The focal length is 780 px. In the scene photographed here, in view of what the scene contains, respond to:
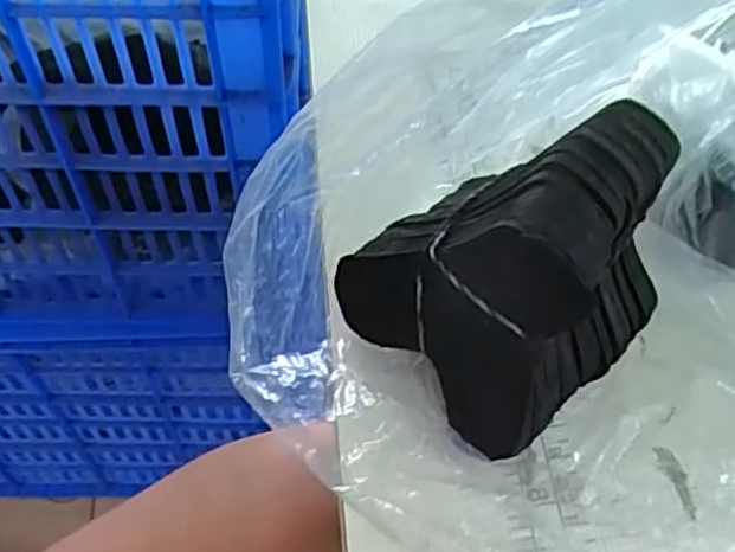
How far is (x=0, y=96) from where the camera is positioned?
0.465 meters

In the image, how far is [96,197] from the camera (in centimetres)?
55.3

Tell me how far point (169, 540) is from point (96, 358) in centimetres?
40.0

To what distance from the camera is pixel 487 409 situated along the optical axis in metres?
0.211

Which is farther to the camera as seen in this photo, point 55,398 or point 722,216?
point 55,398

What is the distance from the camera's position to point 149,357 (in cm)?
70.4

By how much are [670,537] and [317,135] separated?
0.475ft

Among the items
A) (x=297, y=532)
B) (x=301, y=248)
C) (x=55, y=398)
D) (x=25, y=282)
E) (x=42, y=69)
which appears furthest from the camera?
(x=55, y=398)

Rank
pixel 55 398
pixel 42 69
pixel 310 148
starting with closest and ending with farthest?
pixel 310 148 → pixel 42 69 → pixel 55 398

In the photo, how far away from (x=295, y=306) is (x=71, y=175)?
1.177 ft

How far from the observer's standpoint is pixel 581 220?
185mm

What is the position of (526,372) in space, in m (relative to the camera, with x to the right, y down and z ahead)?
(0.041, 0.025, 0.202)

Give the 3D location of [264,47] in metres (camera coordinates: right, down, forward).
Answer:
(-0.060, -0.132, 0.452)

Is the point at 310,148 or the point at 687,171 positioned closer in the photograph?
the point at 310,148

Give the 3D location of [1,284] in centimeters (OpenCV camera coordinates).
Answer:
(-30.0, 0.7, 64.0)

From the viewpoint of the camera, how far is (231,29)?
43.0 centimetres

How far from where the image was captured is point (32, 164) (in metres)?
0.520

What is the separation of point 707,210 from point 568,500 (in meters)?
0.097

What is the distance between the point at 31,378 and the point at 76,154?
316 mm

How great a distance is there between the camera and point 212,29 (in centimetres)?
42.9

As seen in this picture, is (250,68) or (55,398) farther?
(55,398)

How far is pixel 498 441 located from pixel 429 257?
0.053 m

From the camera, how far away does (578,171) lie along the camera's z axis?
0.192 meters
